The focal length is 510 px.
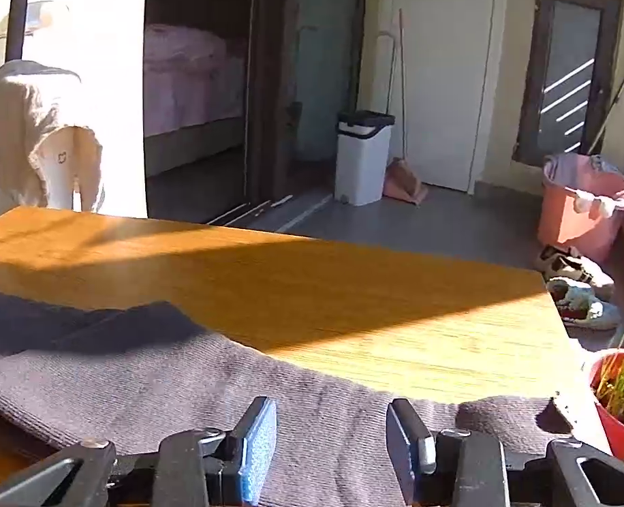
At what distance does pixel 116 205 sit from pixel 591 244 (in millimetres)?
1701

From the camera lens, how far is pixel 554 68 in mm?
2203

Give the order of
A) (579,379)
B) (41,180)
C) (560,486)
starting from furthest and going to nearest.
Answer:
(41,180), (579,379), (560,486)

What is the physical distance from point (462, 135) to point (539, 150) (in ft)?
1.360

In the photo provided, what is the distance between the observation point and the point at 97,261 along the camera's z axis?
16.33 inches

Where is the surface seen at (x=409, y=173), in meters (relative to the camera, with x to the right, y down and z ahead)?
(0.454, -0.380, 2.351)

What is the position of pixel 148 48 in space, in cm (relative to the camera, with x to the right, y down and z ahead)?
(-65.7, -82.5, 184.8)

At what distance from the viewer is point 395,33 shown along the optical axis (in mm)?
2384

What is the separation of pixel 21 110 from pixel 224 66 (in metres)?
1.931

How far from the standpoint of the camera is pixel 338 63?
2482 mm

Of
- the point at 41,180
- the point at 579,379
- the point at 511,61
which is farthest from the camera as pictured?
the point at 511,61

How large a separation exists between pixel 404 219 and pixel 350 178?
0.992 ft

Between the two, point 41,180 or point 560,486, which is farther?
point 41,180

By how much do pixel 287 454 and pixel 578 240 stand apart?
75.32 inches

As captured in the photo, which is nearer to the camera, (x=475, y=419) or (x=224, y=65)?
(x=475, y=419)

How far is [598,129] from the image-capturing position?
2.198m

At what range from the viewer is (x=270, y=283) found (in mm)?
400

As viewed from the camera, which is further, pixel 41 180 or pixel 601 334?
pixel 601 334

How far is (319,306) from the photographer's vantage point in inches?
14.78

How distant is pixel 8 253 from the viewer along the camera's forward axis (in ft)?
1.369

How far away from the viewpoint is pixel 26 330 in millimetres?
281

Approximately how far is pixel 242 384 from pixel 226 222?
58.97 inches

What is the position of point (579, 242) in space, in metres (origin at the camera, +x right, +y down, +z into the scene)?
(1.051, -0.055, 1.809)
